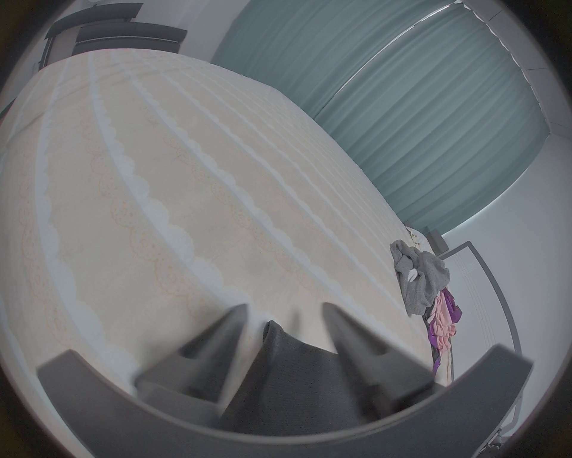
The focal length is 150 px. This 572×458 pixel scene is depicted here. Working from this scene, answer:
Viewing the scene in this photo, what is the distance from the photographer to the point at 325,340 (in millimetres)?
121

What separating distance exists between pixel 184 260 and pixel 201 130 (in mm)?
170

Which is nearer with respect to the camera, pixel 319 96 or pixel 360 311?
pixel 360 311

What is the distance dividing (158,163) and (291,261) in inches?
6.06

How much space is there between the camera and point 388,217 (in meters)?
0.678

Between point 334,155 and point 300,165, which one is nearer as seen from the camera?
point 300,165

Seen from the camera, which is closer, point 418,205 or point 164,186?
point 164,186

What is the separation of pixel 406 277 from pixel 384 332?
19.6cm

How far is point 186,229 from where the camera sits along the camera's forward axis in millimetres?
101

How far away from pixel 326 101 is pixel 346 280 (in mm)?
1511

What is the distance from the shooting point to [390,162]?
112.8 centimetres

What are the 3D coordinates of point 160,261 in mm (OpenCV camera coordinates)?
(-78, 20, 80)

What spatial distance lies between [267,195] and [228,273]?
4.01 inches

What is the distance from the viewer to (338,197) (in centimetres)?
32.2

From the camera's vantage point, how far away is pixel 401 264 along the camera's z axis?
33.7cm

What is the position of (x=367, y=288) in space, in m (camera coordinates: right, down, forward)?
(0.125, 0.090, 0.210)

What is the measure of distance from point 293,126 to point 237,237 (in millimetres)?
461

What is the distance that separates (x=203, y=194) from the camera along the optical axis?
124 millimetres

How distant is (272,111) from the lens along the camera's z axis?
16.04 inches

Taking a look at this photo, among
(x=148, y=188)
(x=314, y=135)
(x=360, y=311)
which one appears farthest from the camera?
(x=314, y=135)

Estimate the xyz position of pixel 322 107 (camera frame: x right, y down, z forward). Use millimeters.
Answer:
(324, -1074, 1128)

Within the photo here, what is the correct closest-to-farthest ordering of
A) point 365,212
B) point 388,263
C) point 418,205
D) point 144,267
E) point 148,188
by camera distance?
point 144,267 → point 148,188 → point 388,263 → point 365,212 → point 418,205

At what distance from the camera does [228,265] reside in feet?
0.354
